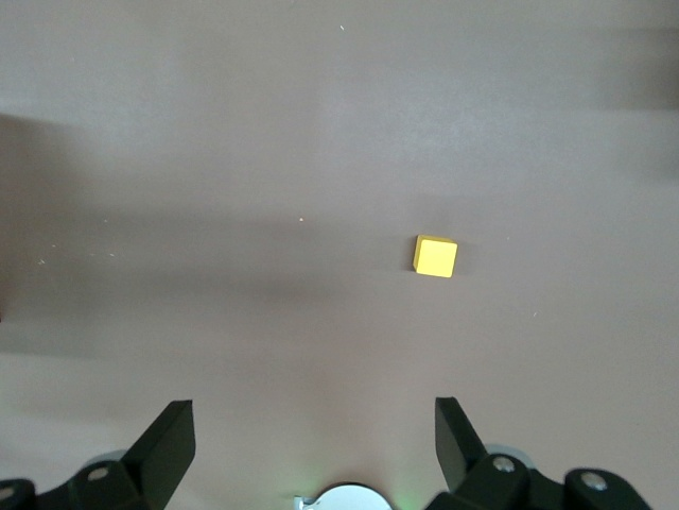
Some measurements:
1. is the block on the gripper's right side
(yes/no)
yes
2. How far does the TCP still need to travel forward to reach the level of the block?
16.5 in
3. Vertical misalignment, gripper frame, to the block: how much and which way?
up 0.5 in
